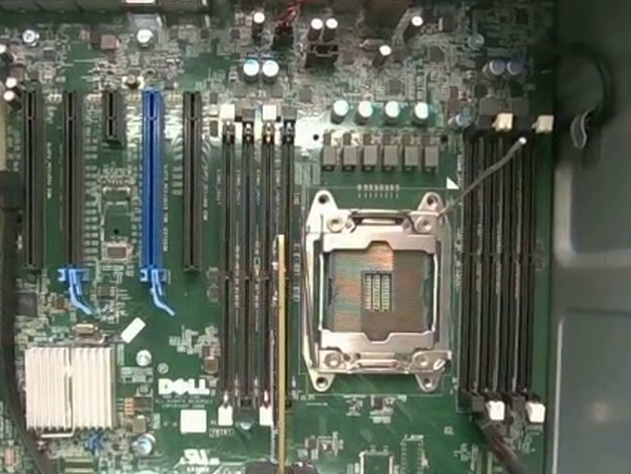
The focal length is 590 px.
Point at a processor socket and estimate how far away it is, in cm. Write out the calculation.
Location: (376, 308)
Endpoints: (375, 371), (378, 209)
Apparent size = √((378 − 375)² + (371 − 209)²) = 162 px
Real size ≈ 8.3 cm
Distance = focal length × real size / apparent size = 590 × 8.3 / 162 = 30.2 cm
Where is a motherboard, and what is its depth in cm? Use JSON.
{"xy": [263, 277], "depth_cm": 30.3}
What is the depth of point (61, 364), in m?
0.298
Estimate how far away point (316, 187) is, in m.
0.303
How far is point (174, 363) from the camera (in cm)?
30.7
